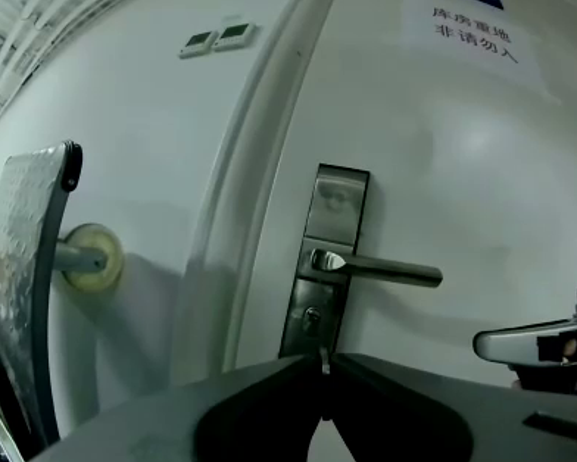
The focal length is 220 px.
What's the depth of the spot at pixel (278, 281) in this frame?
[1] 0.527 m
[2] 0.282 m
[3] 0.151 m
-> 2
Which is closer to where the photo was taken from, the spot at pixel (156, 149) or the lock plate at pixel (326, 261)?
[1] the spot at pixel (156, 149)
[2] the lock plate at pixel (326, 261)
-> 2
Which is nearest the camera out of the spot at pixel (396, 274) and the spot at pixel (255, 305)?
[1] the spot at pixel (255, 305)
[2] the spot at pixel (396, 274)
-> 2
Need depth of the spot at pixel (402, 205) from the camera.
[1] 0.264 m
[2] 0.490 m
-> 1
Let me know the depth of the spot at pixel (184, 65).
[1] 0.225 m
[2] 0.460 m
-> 2
Report the depth value at the spot at pixel (507, 300).
[1] 0.375 m
[2] 0.060 m
[3] 0.111 m
[4] 0.204 m
-> 4
